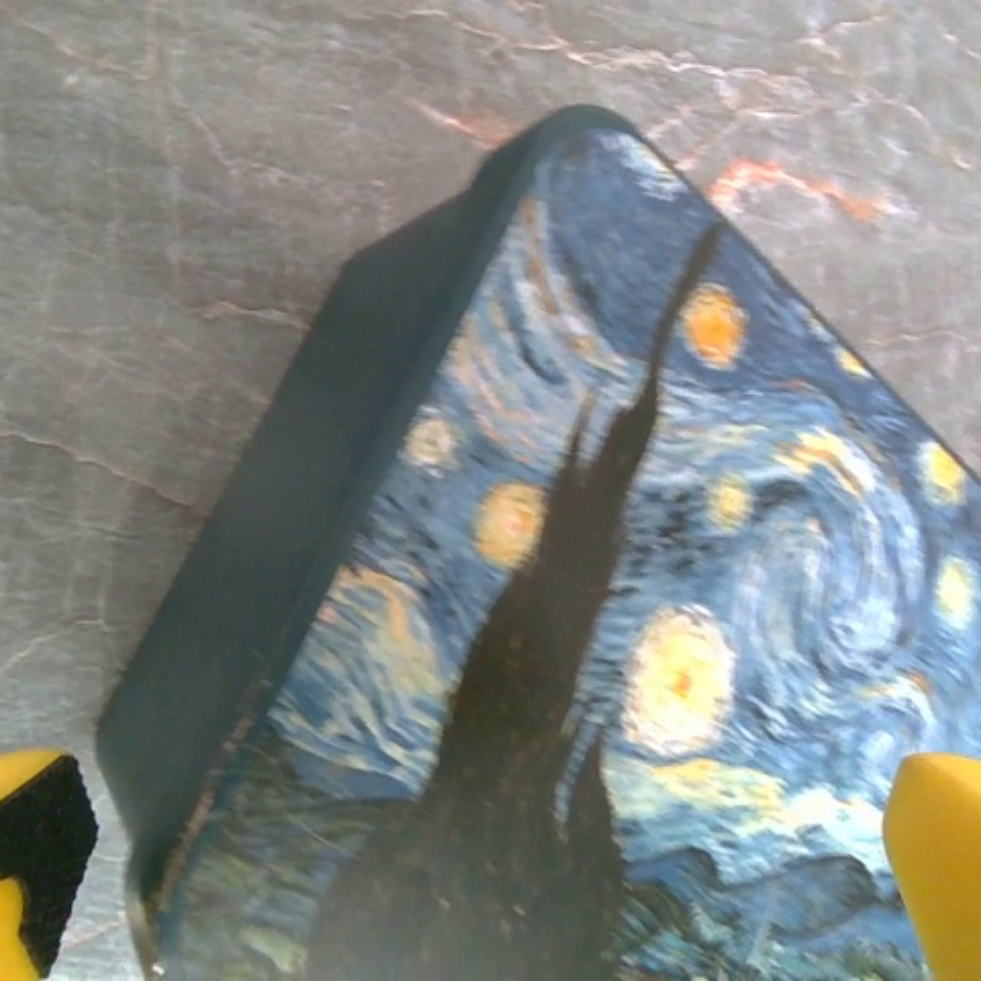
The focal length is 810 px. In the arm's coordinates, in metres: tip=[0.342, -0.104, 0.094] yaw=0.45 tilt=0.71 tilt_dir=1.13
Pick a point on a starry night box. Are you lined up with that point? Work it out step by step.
Starry night box: pixel (573, 612)
Spot straight below the gripper: (439, 763)
Offset right in the image: about 0.021 m
Offset up in the image: about 0.018 m
Image right, in the arm's axes = (cos(yaw), sin(yaw)) = (cos(0.45), sin(0.45)) = (0.900, 0.435)
Image up, in the arm's axes = (-sin(yaw), cos(yaw)) = (-0.435, 0.900)
Move = offset right * image right + offset up * image up = 0.021 * (0.900, 0.435) + 0.018 * (-0.435, 0.900) = (0.011, 0.025) m
Target = tip + move = (0.342, -0.104) + (0.011, 0.025) = (0.353, -0.079) m
Length of the move = sqrt(0.011^2 + 0.025^2) = 0.027 m
Lined up (within 0.02 m)? 0.027 >= 0.02, so no
